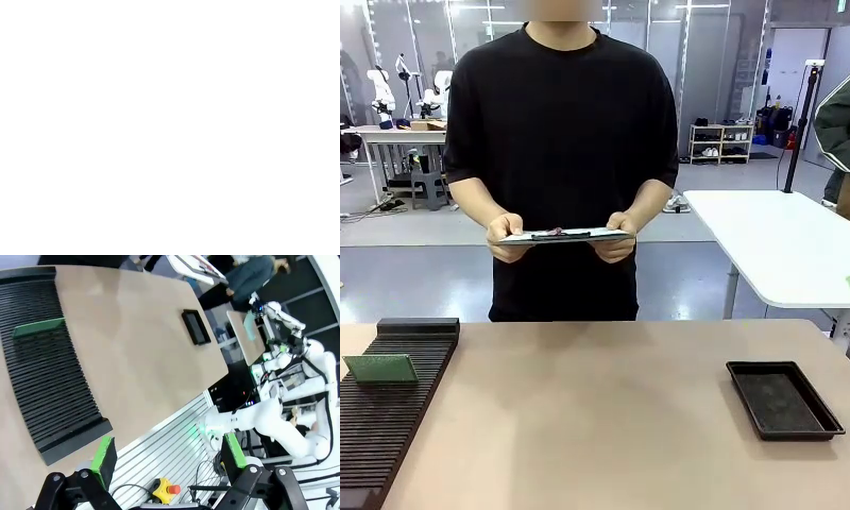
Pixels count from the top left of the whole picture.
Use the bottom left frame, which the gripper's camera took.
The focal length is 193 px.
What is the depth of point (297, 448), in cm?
71.4
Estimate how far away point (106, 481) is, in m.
0.109
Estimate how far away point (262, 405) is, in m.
0.870
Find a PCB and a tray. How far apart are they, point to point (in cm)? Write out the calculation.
PCB: pixel (39, 327), depth ≈ 34.5 cm
Tray: pixel (196, 327), depth ≈ 92.9 cm
Offset in the image plane ≈ 45.3 cm
Depth offset = 92.9 - 34.5 = 58.4 cm
Straight-line distance = sqrt(offset in the image plane^2 + depth offset^2) = sqrt(45.3^2 + 58.4^2) = 73.9 cm
